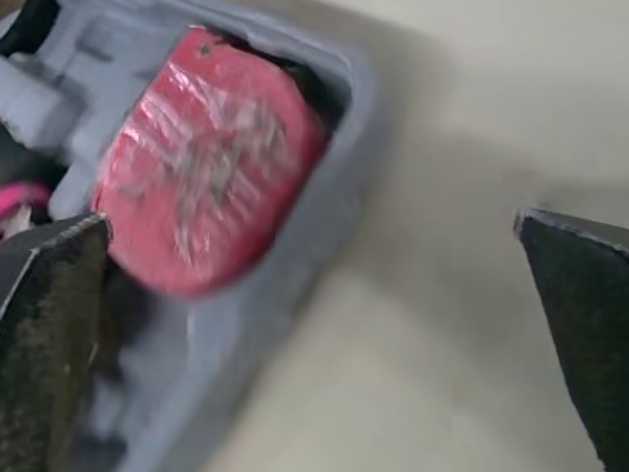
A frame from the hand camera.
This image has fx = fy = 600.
Question: Report the depth value at the point at x=326, y=355. Round it. Write numbers in words.
Answer: five inches

Question: Which is closer: the point at x=120, y=6, the point at x=334, y=392?
Answer: the point at x=334, y=392

Question: Depth reading at the point at x=29, y=200? Round it. Write numbers in words.
Answer: seven inches

